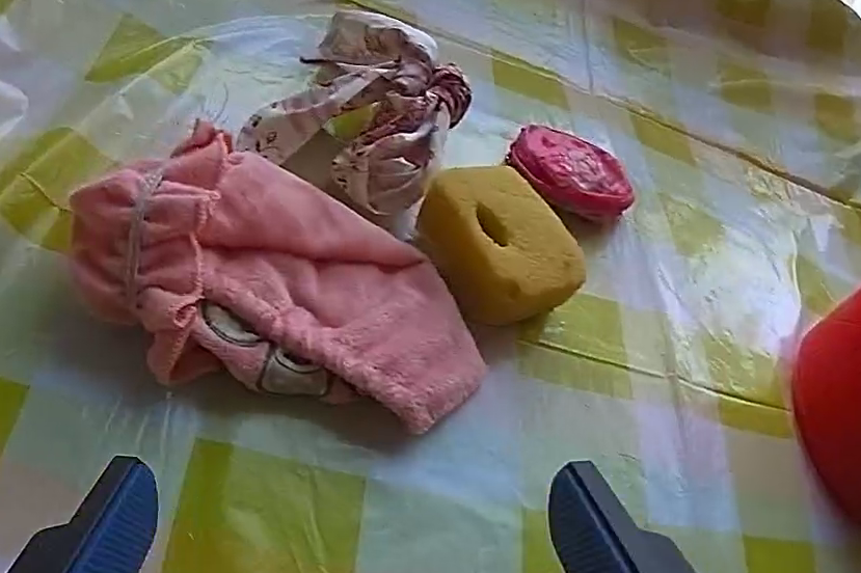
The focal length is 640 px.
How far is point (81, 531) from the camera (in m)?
0.085
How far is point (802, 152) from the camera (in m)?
0.455
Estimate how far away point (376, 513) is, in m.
0.194
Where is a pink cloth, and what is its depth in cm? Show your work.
Pixel: (279, 276)
Edges: (79, 189), (452, 412)
Apparent size = √((452 − 79)² + (412 − 189)²) = 435 px
Physical size ≈ 14.2 cm
Distance from the camera = focal length × physical size ÷ apparent size = 640 × 14.2 ÷ 435 = 20.9 cm
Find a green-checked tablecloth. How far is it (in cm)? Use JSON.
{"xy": [259, 547], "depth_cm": 17.7}
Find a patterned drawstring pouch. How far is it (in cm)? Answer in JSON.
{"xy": [402, 167], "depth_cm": 26.4}
